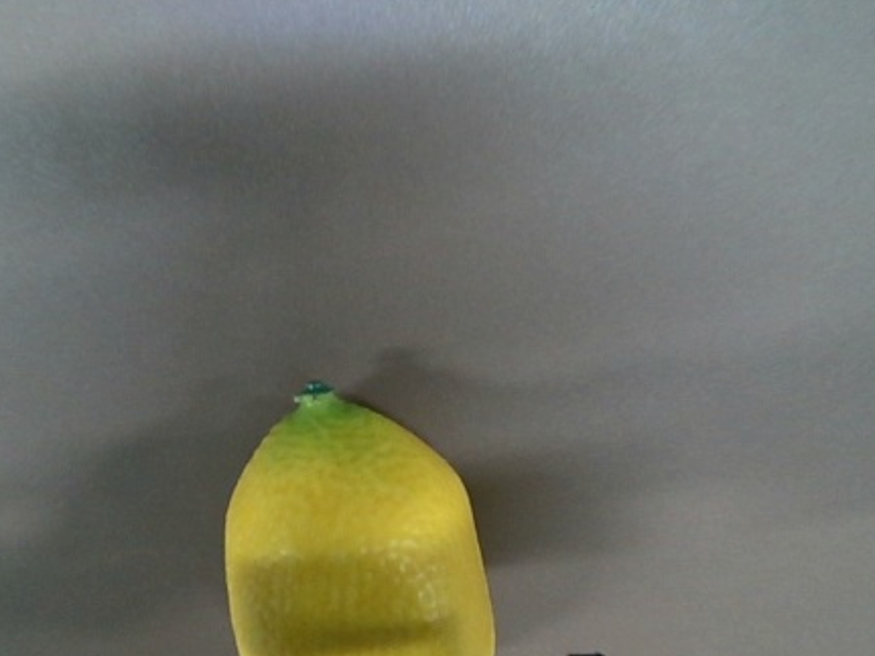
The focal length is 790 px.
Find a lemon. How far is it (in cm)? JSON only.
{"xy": [354, 561], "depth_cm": 16.5}
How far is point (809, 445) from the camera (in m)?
0.20
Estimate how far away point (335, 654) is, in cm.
16.5
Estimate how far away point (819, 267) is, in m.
0.18
